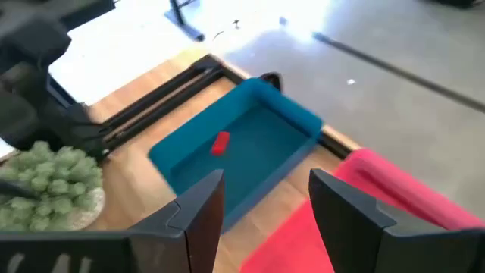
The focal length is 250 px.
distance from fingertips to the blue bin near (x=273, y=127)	38 centimetres
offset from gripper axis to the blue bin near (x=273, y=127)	right 4 centimetres / down 10 centimetres
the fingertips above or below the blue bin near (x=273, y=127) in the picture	below
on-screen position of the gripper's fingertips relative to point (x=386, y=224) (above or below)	above
